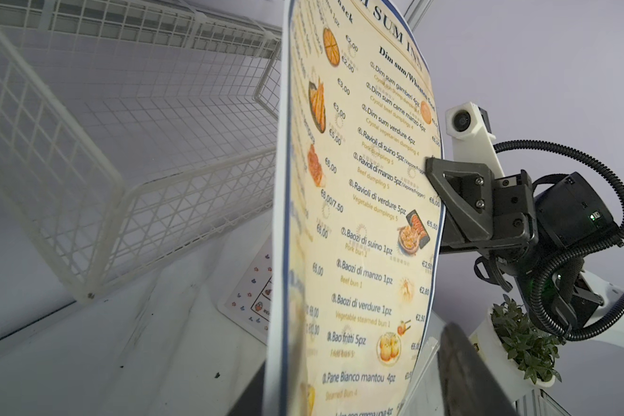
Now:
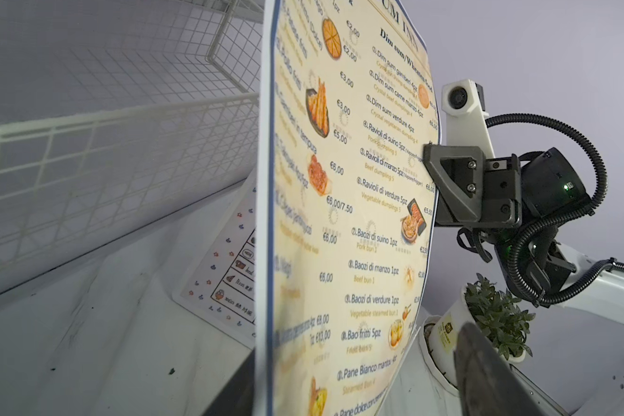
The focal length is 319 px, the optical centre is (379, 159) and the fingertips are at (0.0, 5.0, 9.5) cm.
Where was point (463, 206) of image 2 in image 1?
[472, 221]
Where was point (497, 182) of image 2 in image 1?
[508, 198]
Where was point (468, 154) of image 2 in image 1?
[475, 171]
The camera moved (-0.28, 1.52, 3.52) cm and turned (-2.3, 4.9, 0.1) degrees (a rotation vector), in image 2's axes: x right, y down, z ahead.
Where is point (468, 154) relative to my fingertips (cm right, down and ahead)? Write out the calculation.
Same point in image 1: (475, 171)
Lens distortion: small, but non-square pixels can throw off triangulation
Estimated depth ≈ 29.0 cm
Right of the camera = (x − centre x) × depth ÷ focal length = (468 − 379) × 29.0 ÷ 319 = 8.1 cm
Down from the camera = (y − centre y) × depth ÷ focal length = (154 − 159) × 29.0 ÷ 319 = -0.5 cm
From the fingertips = (right, down, depth) − fingertips = (8.1, -0.5, 29.0) − (0.0, 5.0, 9.5) = (8.1, -5.5, 19.5) cm
Is that point where the fingertips would close? no
